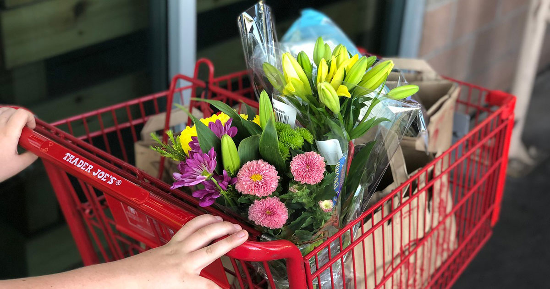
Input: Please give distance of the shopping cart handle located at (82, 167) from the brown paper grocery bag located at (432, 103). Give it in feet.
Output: 2.8ft.
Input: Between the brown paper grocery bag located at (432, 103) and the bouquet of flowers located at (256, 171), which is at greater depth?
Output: The brown paper grocery bag.
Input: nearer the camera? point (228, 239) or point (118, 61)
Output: Point (228, 239).
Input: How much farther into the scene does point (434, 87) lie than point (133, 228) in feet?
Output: 1.1ft.
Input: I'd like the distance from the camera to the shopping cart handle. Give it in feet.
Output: 4.1ft.
